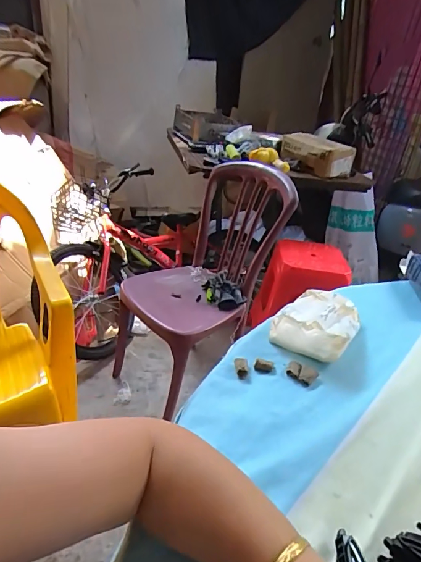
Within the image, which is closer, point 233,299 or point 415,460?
point 415,460

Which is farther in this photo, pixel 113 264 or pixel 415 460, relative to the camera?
pixel 113 264

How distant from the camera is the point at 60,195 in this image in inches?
73.26

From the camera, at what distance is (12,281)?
1.635 metres

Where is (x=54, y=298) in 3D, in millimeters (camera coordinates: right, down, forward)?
(-411, 46, 1018)

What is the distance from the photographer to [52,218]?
190.5cm

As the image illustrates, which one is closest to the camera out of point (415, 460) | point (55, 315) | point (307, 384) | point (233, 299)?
point (415, 460)

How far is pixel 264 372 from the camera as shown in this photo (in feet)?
1.638

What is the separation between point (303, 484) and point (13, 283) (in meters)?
1.580

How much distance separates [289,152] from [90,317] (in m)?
1.262

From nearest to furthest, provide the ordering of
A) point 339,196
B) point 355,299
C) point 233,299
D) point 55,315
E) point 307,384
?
point 307,384 < point 355,299 < point 55,315 < point 233,299 < point 339,196

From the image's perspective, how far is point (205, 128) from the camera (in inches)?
85.80

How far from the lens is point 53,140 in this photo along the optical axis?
8.191 feet

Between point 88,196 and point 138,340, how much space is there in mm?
740

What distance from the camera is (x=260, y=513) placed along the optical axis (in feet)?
0.934

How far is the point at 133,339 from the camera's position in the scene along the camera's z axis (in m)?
1.901

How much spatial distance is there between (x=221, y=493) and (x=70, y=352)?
0.874m

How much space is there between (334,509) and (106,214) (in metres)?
1.786

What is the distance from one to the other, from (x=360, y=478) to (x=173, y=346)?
90.0cm

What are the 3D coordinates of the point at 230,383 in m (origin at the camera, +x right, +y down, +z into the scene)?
(0.025, 0.126, 0.478)

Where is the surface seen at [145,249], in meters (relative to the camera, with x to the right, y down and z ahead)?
(-0.343, -0.164, 2.029)

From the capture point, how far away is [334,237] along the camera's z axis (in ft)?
7.842
